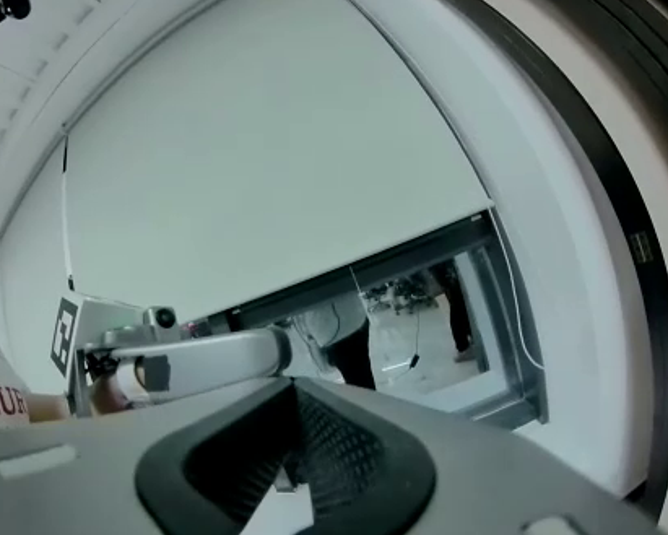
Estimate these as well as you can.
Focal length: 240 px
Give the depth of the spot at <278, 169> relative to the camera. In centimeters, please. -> 66.0 cm
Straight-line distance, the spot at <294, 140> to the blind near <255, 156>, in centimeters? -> 12.6 cm
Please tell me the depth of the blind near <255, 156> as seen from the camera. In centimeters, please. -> 66.3 cm
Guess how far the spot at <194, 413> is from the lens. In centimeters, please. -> 6.4 cm
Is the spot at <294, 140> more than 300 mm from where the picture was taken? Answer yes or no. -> Yes
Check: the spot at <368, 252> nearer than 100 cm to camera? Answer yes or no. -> Yes
